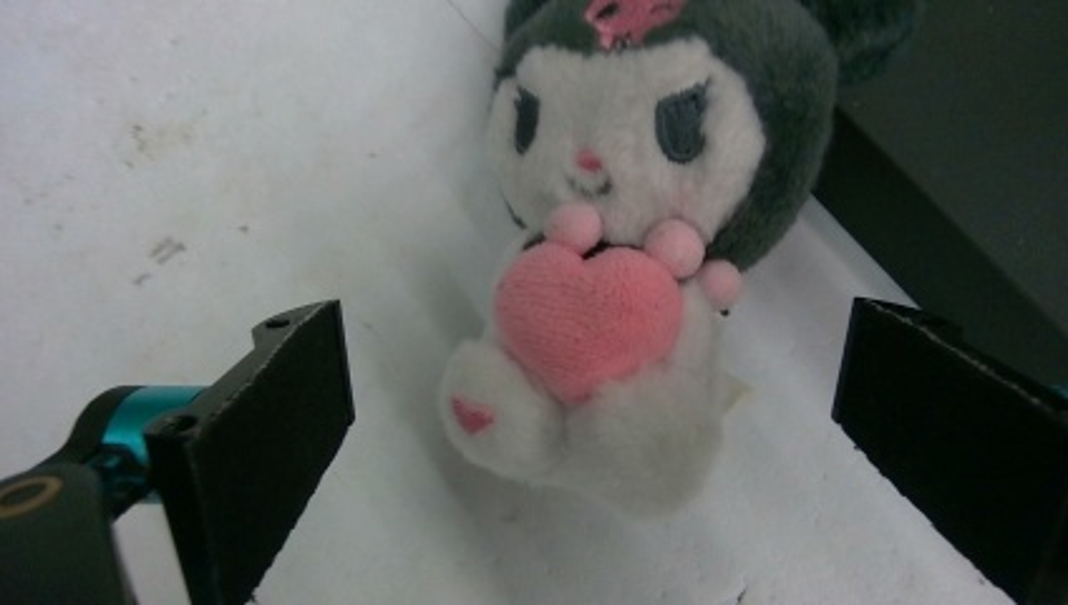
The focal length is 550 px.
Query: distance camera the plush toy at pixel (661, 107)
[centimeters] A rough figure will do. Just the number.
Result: 9
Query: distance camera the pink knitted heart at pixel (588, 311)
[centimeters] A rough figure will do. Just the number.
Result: 8
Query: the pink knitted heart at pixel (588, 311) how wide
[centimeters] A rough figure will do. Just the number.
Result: 3
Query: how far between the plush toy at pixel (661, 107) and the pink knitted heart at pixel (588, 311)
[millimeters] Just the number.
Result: 34
